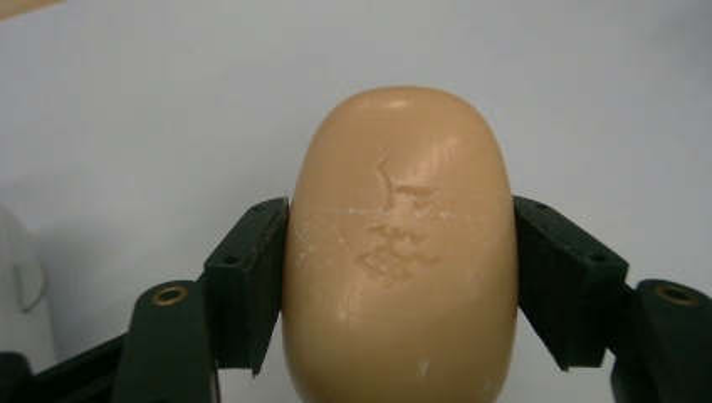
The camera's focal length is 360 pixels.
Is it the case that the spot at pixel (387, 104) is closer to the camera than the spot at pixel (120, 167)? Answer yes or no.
yes
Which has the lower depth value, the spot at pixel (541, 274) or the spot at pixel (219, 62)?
the spot at pixel (541, 274)
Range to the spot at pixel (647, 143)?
22.3 cm
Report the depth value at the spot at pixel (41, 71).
24.7 cm
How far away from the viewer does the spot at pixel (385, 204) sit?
8.0 cm
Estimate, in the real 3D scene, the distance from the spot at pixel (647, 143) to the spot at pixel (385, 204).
22.8 cm
